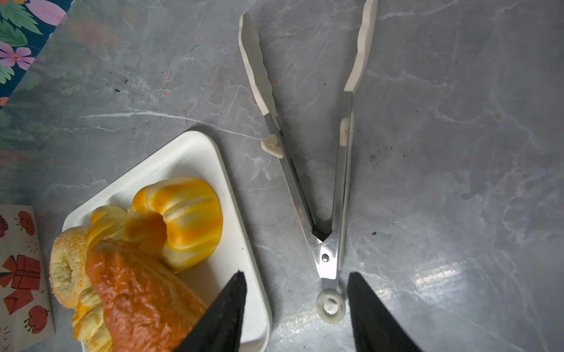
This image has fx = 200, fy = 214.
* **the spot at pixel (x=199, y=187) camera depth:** 8.0 in
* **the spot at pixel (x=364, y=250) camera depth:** 6.5 in
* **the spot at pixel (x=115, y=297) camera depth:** 5.7 in
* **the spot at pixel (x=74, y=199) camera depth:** 12.2 in
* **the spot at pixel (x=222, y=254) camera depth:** 8.2 in
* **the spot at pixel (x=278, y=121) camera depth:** 7.3 in
